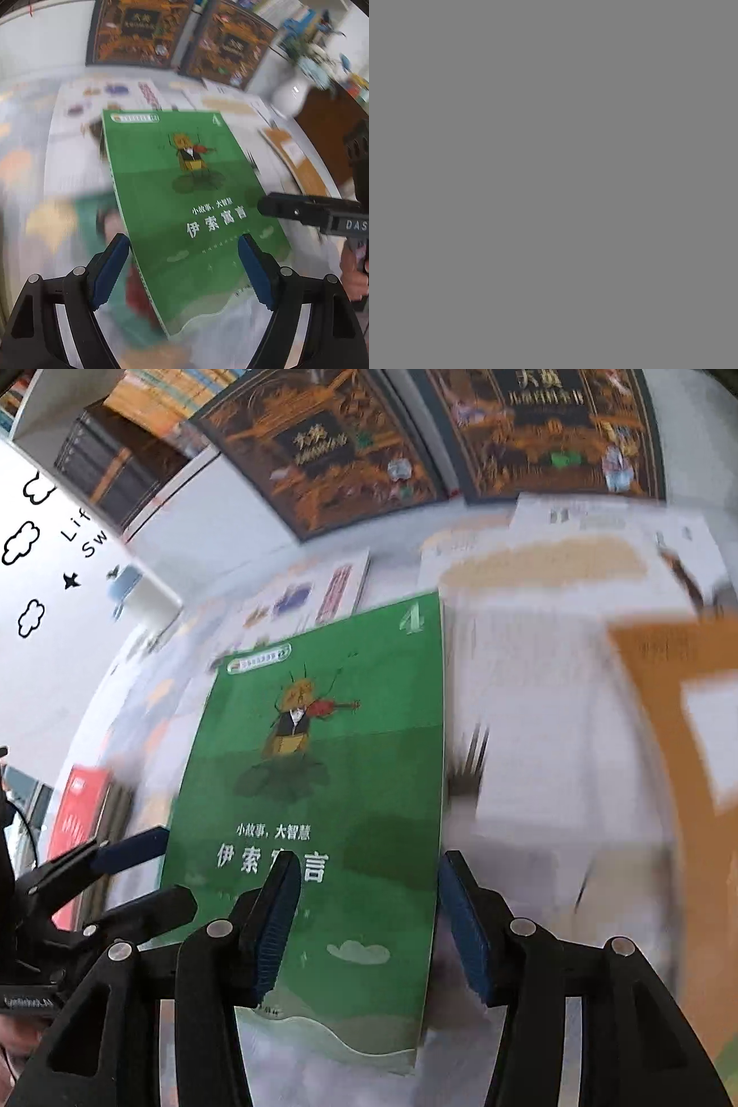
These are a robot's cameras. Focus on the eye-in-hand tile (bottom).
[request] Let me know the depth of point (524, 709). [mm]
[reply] 132 millimetres
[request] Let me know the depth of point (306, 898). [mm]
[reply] 134 millimetres
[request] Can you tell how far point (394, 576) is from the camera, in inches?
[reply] 10 inches
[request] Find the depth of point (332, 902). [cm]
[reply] 13 centimetres
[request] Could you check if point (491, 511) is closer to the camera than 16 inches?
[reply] Yes
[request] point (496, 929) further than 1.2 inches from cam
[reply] Yes
